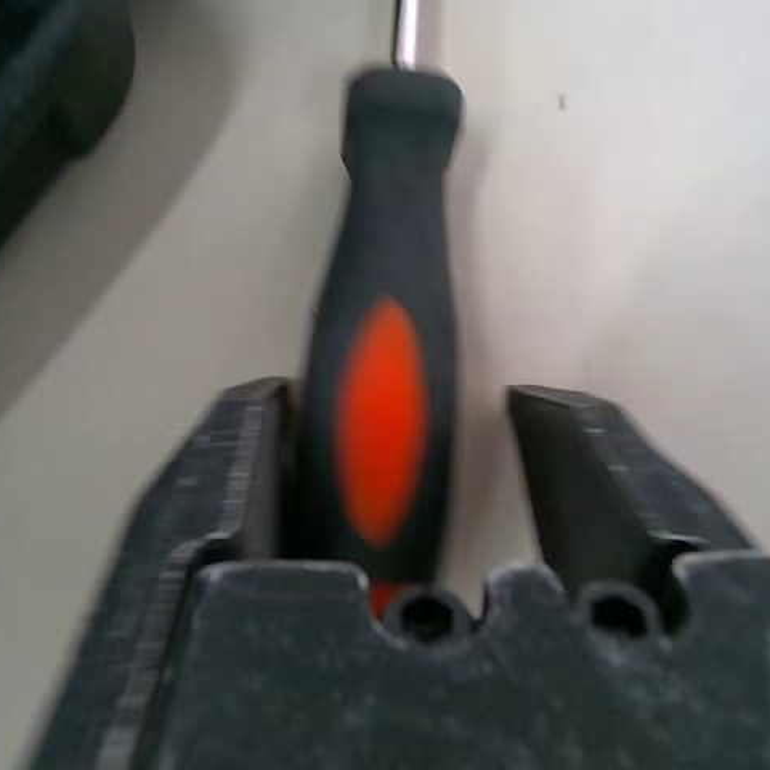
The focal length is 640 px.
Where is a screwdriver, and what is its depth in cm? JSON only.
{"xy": [380, 384], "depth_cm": 9.1}
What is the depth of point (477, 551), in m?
0.097
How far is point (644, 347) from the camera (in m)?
0.104
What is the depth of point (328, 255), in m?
0.108
